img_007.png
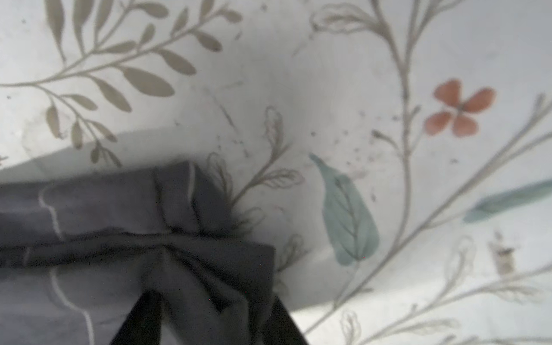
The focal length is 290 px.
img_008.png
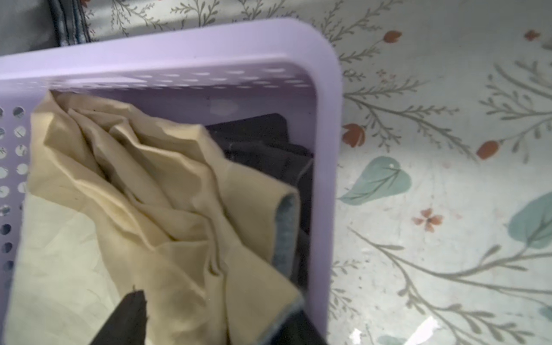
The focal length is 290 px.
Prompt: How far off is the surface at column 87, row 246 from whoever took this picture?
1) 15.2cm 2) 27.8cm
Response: 1

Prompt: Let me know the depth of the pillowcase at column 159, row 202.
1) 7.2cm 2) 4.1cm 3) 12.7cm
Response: 3

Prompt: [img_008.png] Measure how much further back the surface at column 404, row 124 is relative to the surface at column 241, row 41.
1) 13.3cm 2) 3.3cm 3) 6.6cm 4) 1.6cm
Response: 3

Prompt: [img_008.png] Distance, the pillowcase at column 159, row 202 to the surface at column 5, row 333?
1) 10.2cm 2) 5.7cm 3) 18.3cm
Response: 3

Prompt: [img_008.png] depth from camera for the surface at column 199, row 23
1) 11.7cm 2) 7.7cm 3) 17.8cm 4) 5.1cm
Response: 3

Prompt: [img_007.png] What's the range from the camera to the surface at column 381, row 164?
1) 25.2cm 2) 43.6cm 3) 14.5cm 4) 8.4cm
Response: 4

